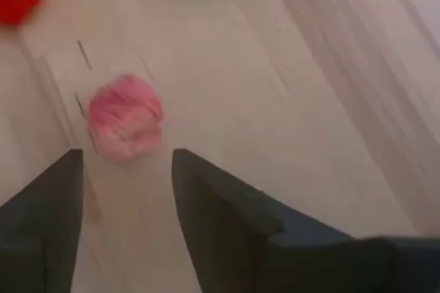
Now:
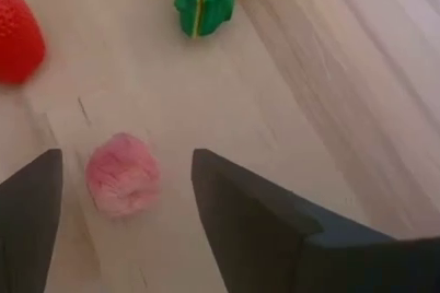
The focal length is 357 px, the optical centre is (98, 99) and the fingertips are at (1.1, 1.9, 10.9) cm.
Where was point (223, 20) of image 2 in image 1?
out of view
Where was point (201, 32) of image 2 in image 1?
out of view
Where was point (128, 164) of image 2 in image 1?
[132, 104]
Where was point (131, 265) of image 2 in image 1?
[132, 208]
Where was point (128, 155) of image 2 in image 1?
[132, 95]
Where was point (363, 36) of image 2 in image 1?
out of view
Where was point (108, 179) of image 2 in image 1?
[111, 119]
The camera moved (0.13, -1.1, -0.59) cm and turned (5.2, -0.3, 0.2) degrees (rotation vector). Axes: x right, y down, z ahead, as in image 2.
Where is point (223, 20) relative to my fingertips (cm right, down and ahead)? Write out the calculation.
Match in image 1: out of view, so can't triangulate
Depth: about 15.8 cm
Right of the camera = (x - centre x) * depth / focal length = (223 - 98) * 15.8 / 357 = 5.5 cm
Down from the camera = (y - centre y) * depth / focal length = (20 - 99) * 15.8 / 357 = -3.5 cm
Offset = (right, down, depth) - fingertips = (5.5, -3.5, 15.8) - (1.1, 1.9, 10.9) = (4.4, -5.4, 4.9) cm
Between the fingers? no
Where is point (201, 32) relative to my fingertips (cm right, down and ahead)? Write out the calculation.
Match in image 1: out of view, so can't triangulate
Depth: about 15.8 cm
Right of the camera = (x - centre x) * depth / focal length = (201 - 98) * 15.8 / 357 = 4.6 cm
Down from the camera = (y - centre y) * depth / focal length = (32 - 99) * 15.8 / 357 = -3.0 cm
Offset = (right, down, depth) - fingertips = (4.6, -3.0, 15.8) - (1.1, 1.9, 10.9) = (3.5, -4.9, 4.9) cm
Between the fingers? no
